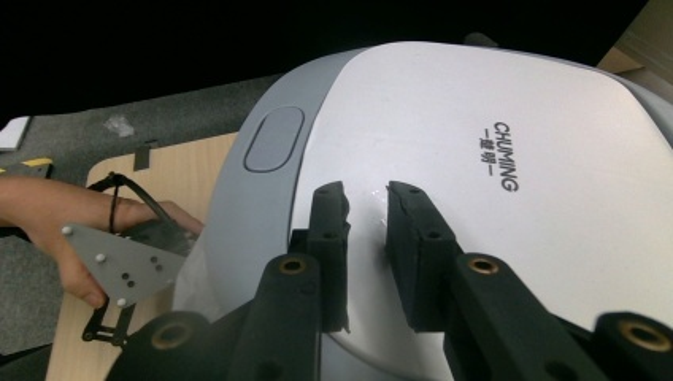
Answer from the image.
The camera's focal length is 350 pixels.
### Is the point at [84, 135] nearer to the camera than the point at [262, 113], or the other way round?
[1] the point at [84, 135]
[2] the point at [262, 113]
[2]

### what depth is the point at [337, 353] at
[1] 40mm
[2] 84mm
[2]

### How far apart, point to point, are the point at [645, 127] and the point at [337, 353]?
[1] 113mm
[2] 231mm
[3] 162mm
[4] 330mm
[3]

